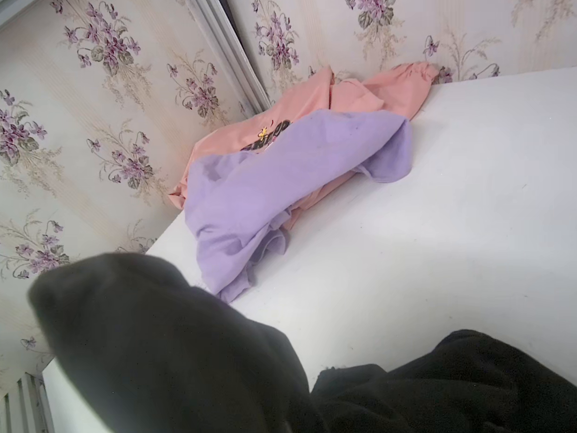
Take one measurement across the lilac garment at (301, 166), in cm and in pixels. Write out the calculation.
True size: about 27.2 cm
Edges: (197, 242), (380, 110)
Size in pixels = sqrt((380 - 197)^2 + (242 - 110)^2) = 226 px
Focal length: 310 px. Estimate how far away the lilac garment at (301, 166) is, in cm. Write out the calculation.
Depth = focal length * true size / size in pixels = 310 * 27.2 / 226 = 37.3 cm
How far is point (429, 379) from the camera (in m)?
0.211
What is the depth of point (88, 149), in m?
0.587
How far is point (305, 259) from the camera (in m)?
0.395
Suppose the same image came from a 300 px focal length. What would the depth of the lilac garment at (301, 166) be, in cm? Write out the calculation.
Depth = focal length * true size / size in pixels = 300 * 27.2 / 226 = 36.1 cm
